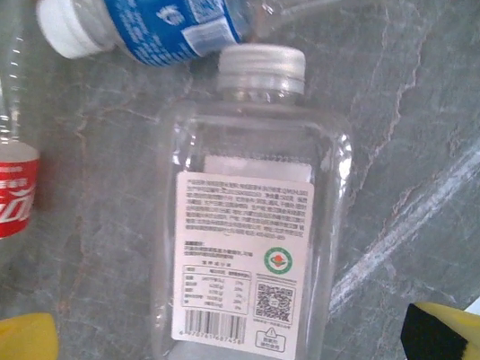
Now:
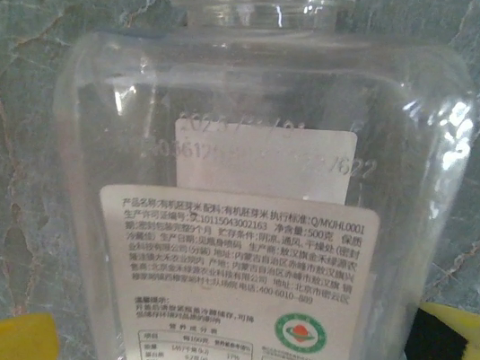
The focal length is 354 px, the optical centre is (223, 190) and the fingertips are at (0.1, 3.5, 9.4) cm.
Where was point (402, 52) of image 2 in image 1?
[324, 115]
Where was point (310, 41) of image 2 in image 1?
[282, 108]
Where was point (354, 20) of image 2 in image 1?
[302, 102]
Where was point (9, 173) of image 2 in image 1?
[80, 194]
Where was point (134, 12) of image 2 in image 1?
[177, 96]
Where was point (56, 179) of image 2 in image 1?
[112, 197]
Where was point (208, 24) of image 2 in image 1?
[234, 99]
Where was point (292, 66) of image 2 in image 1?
[274, 118]
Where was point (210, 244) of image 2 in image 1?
[231, 207]
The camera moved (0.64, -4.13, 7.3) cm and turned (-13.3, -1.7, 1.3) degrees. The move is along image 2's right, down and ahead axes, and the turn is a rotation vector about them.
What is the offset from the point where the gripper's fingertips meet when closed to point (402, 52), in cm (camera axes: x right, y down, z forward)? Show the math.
Match in image 1: (324, 115)
Lens distortion: small
With the camera's turn undone = (324, 115) rotated by (13.3, 1.7, -1.3) degrees = (342, 19)
Parallax in x = 342 - 402 = -60 px
Pixels from centre = 342 - 223 = 119 px
Depth = (focal length * move right - pixels from centre * move ahead) / parallax = (354 * 0.64 - 119 * 7.3) / (-60) = (226.56 - 868.7) / (-60) = -642.14 / (-60) = 10.7 cm
Right of the camera = (x - centre x) * depth / focal length = (402 - 223) * 10.7 / 354 = 5.4 cm
Down from the camera = (y - centre y) * depth / focal length = (52 - 190) * 10.7 / 354 = -4.2 cm
From the fingertips = (right, down, depth) - fingertips = (5.4, -4.2, 10.7) - (0.1, 3.5, 9.4) = (5.3, -7.7, 1.3) cm
Between the fingers? no
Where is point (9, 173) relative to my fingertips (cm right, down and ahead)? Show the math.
Match in image 1: (80, 194)
Lens distortion: small
With the camera's turn undone = (80, 194) rotated by (13.3, 1.7, -1.3) degrees = (88, 114)
Parallax in x = 88 - 9 = 79 px
Pixels from centre = 88 - 223 = -135 px
Depth = (focal length * move right - pixels from centre * move ahead) / parallax = (354 * 0.64 - (-135) * 7.3) / 79 = (226.56 - (-985.5)) / 79 = 1212.06 / 79 = 15.3 cm
Right of the camera ≈ -9.4 cm
Down from the camera ≈ -0.7 cm
From the fingertips = (right, down, depth) - fingertips = (-9.4, -0.7, 15.3) - (0.1, 3.5, 9.4) = (-9.5, -4.2, 5.9) cm
Between the fingers? no
